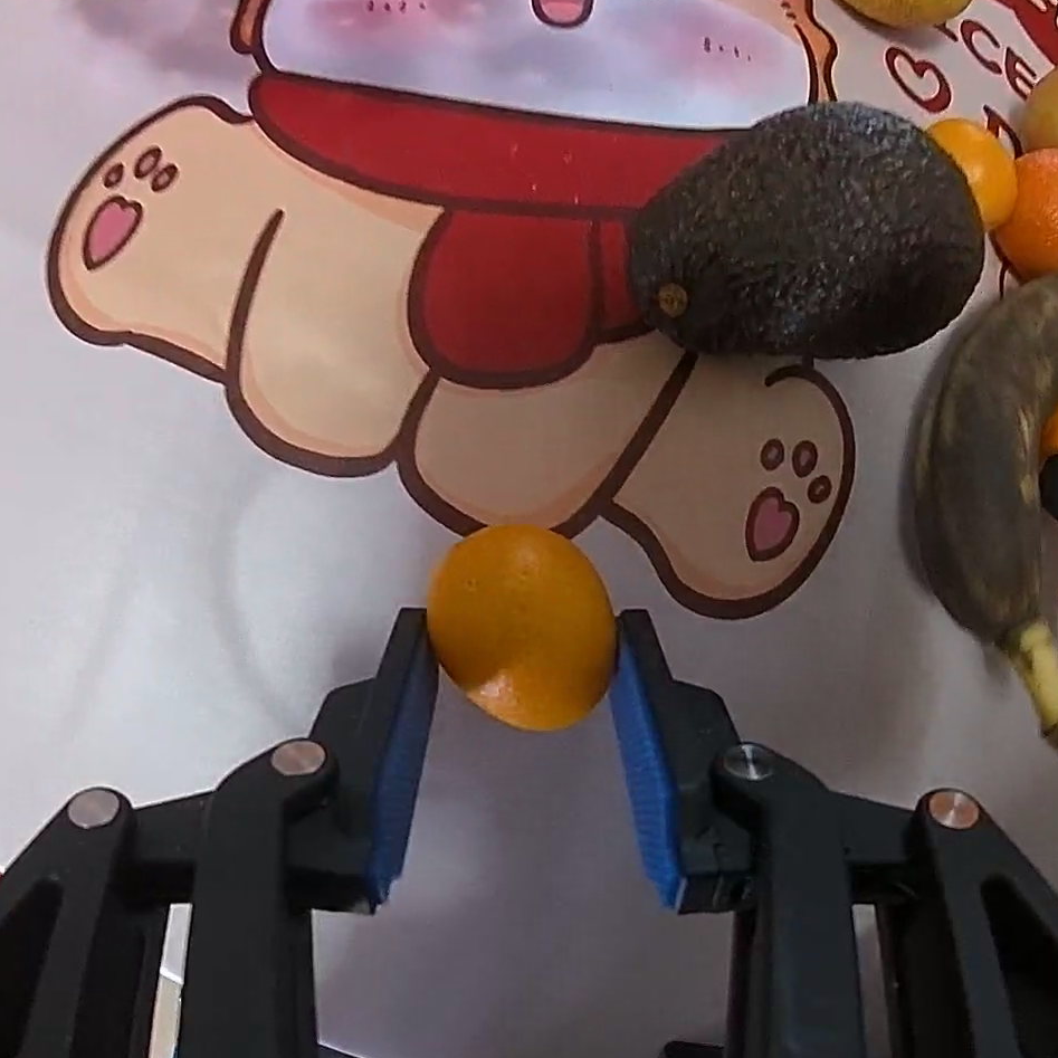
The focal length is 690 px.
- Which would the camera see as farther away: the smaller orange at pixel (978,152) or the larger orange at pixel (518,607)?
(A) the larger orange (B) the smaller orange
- B
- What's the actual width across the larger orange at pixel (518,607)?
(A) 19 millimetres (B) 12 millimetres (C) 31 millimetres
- C
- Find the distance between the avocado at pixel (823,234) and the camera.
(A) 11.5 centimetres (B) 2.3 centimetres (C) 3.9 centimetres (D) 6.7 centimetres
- A
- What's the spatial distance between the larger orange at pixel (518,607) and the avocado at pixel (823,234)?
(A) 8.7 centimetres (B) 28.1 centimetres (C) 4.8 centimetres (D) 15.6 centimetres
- A
